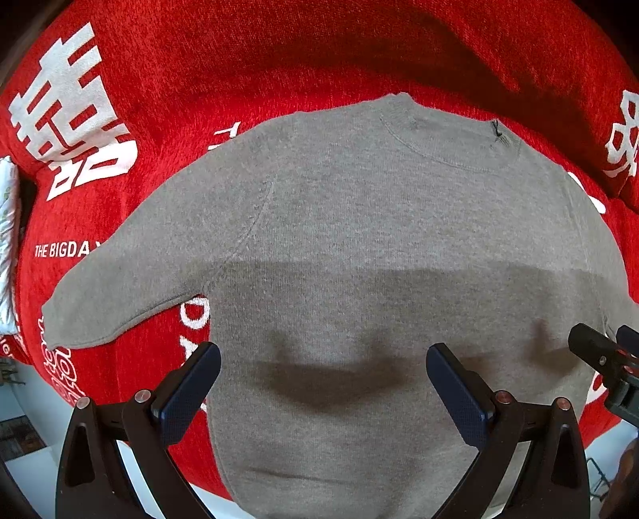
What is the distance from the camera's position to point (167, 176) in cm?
22.8

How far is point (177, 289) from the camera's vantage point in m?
0.182

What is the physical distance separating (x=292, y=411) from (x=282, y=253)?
11.1cm

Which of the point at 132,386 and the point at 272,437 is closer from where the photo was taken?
the point at 272,437

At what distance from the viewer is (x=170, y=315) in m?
0.184

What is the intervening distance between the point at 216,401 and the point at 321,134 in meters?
0.229

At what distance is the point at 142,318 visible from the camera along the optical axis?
189 millimetres

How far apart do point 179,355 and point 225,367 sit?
0.177 ft

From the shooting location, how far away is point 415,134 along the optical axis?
18.0 centimetres

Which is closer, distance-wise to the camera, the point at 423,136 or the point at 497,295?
the point at 497,295

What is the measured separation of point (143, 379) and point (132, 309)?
72mm

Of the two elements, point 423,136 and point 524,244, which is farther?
point 423,136

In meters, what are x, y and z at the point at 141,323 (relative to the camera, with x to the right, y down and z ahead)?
(-0.175, 0.052, 0.191)

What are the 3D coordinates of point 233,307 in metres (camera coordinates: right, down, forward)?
(-0.061, 0.026, 0.164)

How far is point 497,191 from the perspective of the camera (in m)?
0.156

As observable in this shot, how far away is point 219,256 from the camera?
0.175m

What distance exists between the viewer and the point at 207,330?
174 mm

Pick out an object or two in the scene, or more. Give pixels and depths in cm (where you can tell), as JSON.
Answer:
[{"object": "grey sweater", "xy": [360, 248]}, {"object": "red blanket", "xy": [240, 72], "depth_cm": 18.9}]
